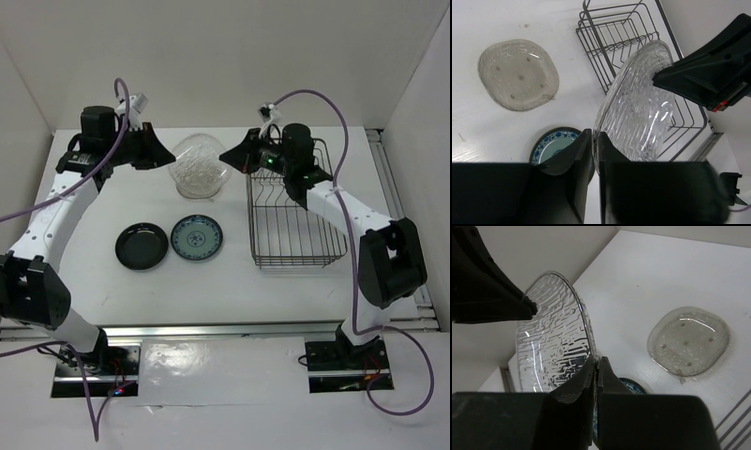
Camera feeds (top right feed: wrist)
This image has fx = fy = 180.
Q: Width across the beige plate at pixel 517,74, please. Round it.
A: 15 cm.
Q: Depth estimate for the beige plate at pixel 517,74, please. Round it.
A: 38 cm.
